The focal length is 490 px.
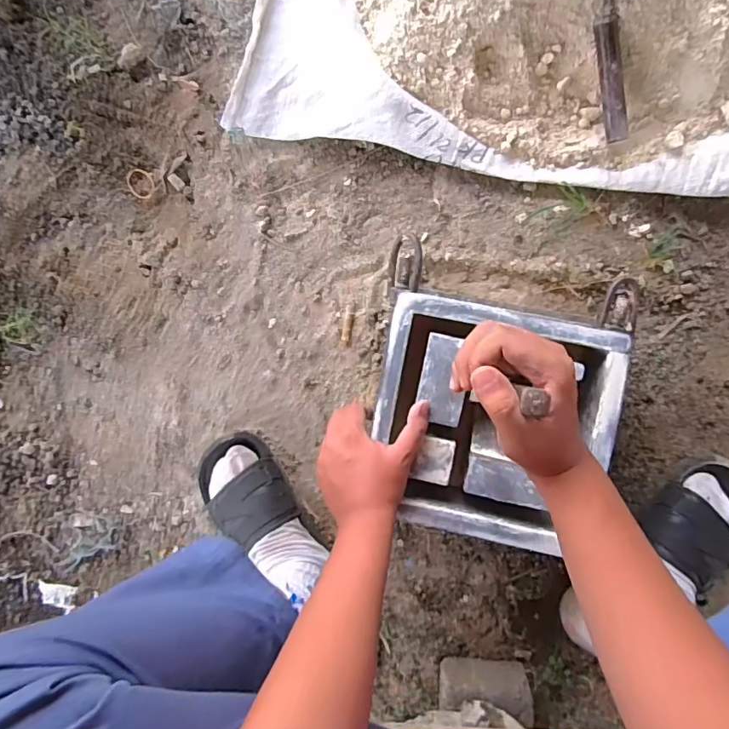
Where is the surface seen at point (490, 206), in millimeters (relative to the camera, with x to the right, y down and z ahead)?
(161, -206, 609)

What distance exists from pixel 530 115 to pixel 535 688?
73.9 centimetres

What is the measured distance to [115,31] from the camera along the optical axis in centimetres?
60.3

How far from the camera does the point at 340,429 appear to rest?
1.759ft

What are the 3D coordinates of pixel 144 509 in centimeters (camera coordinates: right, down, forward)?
(-32.2, 20.6, 72.8)

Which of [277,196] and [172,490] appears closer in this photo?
[277,196]

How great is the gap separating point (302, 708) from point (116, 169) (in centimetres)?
65.3

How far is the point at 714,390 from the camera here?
0.63 m

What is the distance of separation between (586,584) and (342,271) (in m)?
0.43

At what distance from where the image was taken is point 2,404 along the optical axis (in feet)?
2.33

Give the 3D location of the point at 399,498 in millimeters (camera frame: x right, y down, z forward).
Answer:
(36, 134, 521)

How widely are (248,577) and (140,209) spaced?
0.49m

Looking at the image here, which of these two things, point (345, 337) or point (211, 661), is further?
point (345, 337)

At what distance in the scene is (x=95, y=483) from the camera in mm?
728

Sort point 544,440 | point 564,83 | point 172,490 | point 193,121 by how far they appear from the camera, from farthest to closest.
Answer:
point 172,490 > point 193,121 > point 564,83 > point 544,440

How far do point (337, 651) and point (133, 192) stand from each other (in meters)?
0.60

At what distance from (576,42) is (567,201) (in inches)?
7.09

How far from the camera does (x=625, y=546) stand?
14.32 inches

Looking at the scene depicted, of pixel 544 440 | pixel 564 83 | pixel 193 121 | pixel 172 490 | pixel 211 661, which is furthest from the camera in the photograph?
pixel 172 490

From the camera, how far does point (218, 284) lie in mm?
658

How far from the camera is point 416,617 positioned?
2.283 feet

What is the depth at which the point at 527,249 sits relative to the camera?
2.007 ft

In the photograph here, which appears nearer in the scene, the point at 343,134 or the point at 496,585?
the point at 343,134
